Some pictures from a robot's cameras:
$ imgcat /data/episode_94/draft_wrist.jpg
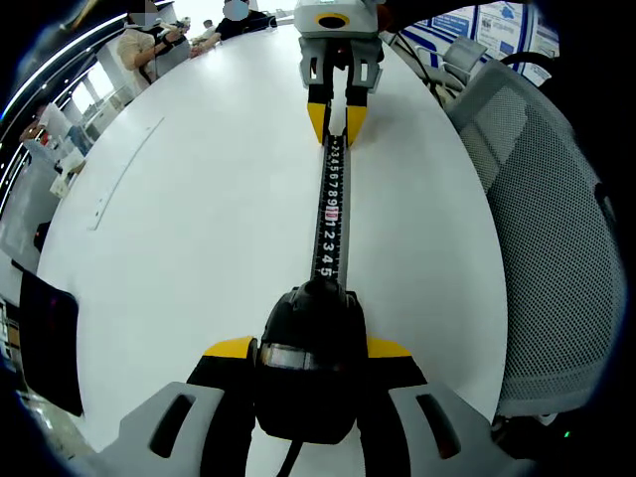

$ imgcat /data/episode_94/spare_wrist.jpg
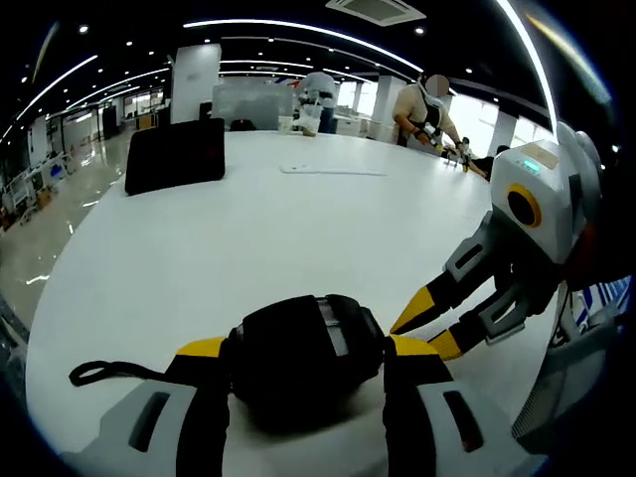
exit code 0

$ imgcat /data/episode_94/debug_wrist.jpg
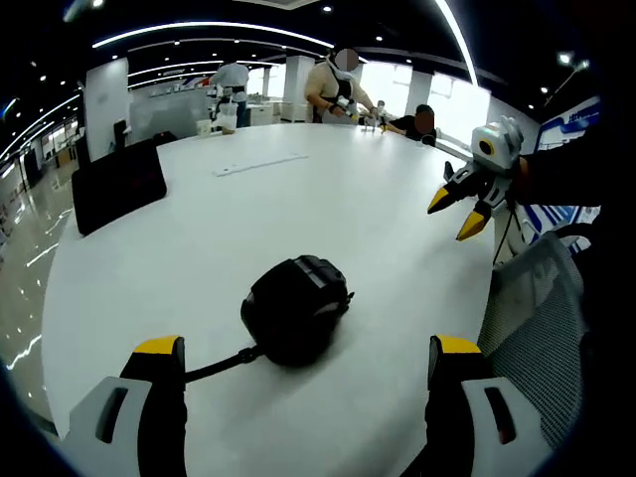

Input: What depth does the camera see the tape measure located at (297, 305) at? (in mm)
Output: 130 mm or so.
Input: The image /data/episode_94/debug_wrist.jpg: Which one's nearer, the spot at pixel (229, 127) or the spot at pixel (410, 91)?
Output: Going with the spot at pixel (229, 127).
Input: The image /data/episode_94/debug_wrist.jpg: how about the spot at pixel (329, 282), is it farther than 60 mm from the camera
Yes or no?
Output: yes
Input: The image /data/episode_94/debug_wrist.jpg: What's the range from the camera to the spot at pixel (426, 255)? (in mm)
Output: Depth: 319 mm.
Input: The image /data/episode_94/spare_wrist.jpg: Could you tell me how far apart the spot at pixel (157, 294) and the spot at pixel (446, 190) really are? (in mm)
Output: 778 mm
